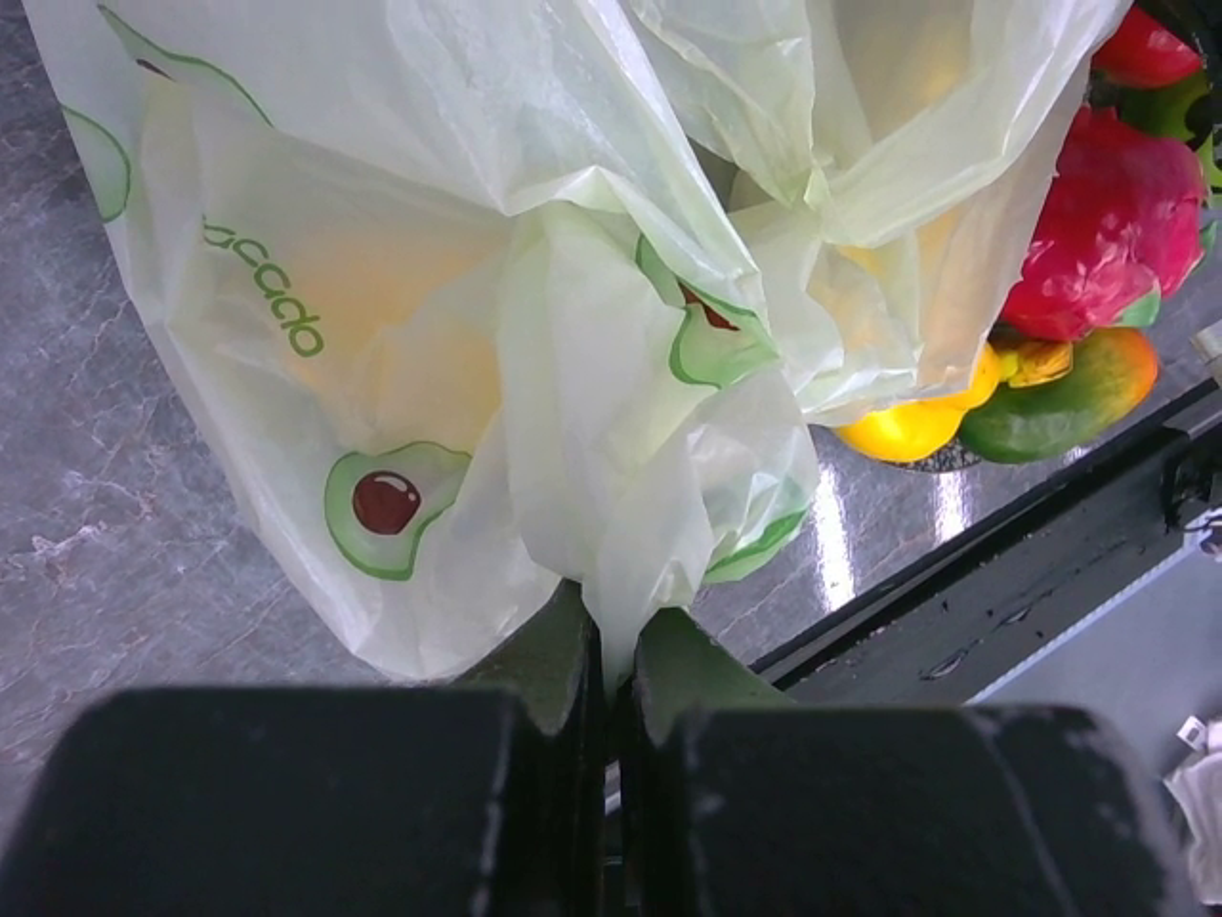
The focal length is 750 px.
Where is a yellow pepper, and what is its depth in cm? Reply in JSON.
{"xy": [909, 430], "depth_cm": 32.1}
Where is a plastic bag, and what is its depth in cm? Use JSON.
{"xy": [888, 287], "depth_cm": 24.1}
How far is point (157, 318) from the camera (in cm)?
21.6
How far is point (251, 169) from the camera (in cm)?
19.4
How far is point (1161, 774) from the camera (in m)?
0.77
